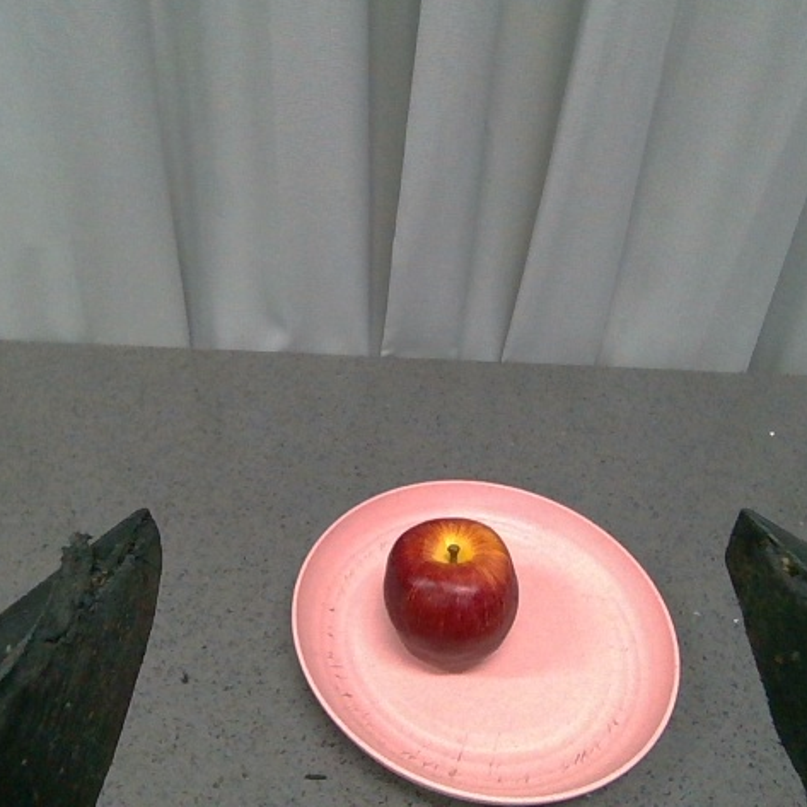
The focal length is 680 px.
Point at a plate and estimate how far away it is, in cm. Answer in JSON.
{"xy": [543, 722], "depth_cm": 37.4}
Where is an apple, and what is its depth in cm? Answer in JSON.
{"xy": [449, 580], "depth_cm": 36.6}
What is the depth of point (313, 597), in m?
0.419
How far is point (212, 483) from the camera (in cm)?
53.6
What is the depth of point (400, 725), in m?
0.367
